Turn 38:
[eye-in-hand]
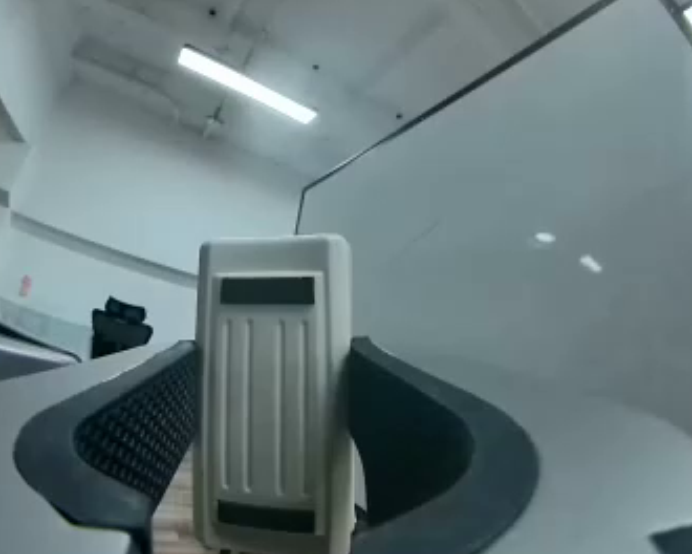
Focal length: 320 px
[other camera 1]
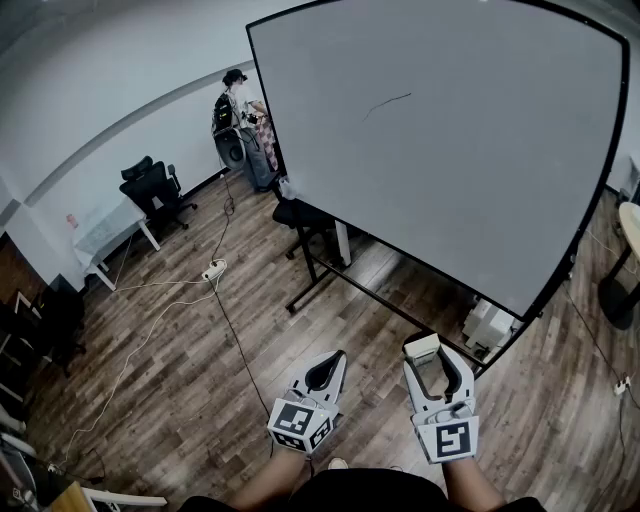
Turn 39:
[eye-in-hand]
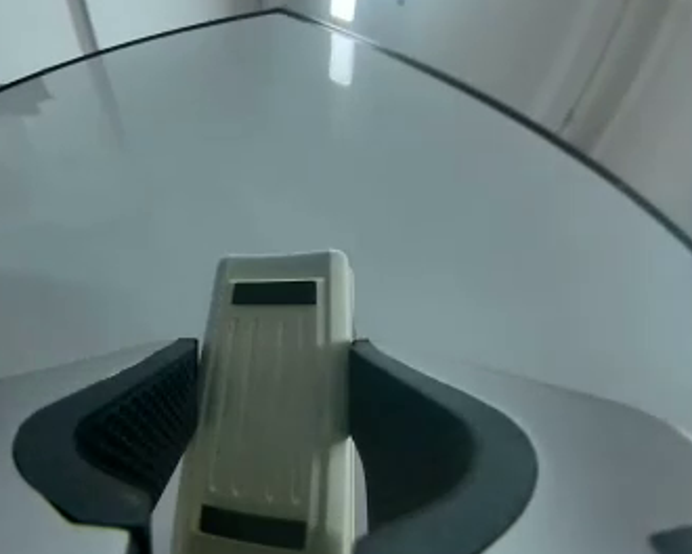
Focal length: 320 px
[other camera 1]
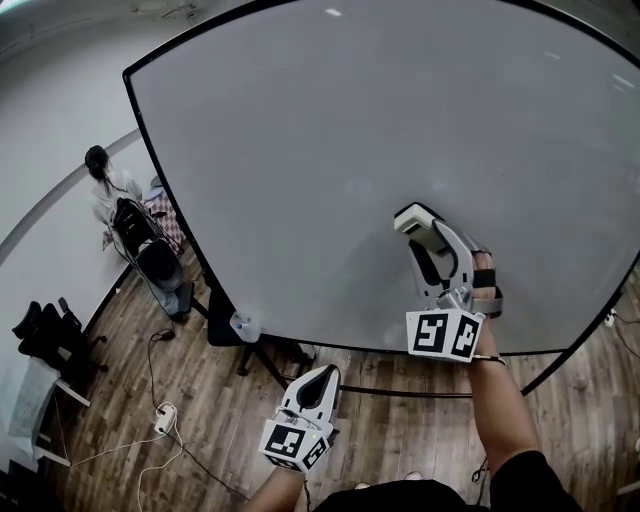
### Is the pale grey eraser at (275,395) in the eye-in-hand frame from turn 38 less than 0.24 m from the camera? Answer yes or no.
yes

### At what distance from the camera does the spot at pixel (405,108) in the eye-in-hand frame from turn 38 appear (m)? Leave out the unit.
3.19

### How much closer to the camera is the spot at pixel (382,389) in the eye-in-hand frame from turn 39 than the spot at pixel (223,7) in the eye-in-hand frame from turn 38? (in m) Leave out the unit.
1.84

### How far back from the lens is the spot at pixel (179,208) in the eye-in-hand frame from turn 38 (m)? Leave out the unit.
3.20

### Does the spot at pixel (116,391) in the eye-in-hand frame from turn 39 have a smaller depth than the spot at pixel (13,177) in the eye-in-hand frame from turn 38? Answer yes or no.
yes

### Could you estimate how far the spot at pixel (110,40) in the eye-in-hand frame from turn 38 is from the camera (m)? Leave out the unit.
2.01

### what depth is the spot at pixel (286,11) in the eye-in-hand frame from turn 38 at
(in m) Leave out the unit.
2.01

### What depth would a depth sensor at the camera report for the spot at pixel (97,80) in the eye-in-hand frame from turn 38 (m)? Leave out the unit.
2.36

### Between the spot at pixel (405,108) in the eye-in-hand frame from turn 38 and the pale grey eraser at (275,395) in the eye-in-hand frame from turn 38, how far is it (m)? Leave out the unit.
3.68

